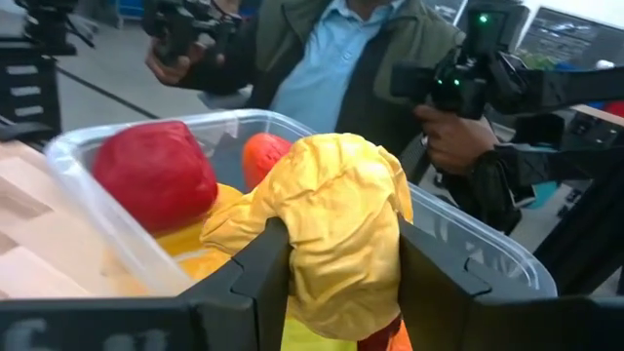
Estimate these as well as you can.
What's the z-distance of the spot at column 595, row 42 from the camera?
2751 millimetres
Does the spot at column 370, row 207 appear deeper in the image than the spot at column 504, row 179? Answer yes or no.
No
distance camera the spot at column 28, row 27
626 millimetres
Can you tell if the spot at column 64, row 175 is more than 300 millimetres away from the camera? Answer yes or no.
No
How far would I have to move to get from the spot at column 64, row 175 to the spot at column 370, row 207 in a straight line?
146 millimetres
